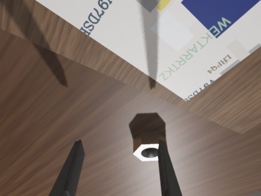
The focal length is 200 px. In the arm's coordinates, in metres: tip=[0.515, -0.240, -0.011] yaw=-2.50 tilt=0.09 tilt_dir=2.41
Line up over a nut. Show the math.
Nut: at (146, 142)
Spot straight below the gripper: (122, 119)
Offset right in the picture ≈ 0.019 m
Offset up in the picture ≈ -0.015 m
Picture right, in the arm's axes = (cos(yaw), sin(yaw)) = (cos(-2.50), sin(-2.50)) = (-0.801, -0.598)
Picture up, in the arm's axes = (-sin(yaw), cos(yaw)) = (0.598, -0.801)
Move = offset right × picture right + offset up × picture up = 0.019 × (-0.801, -0.598) + (-0.015) × (0.598, -0.801) = (-0.024, 0.001) m
Goal = tip + move = (0.515, -0.240) + (-0.024, 0.001) = (0.491, -0.239) m
Length of the move = √((-0.024)² + 0.001²) = 0.024 m
Lined up already (within 0.02 m)? 0.024 ≥ 0.02, so no
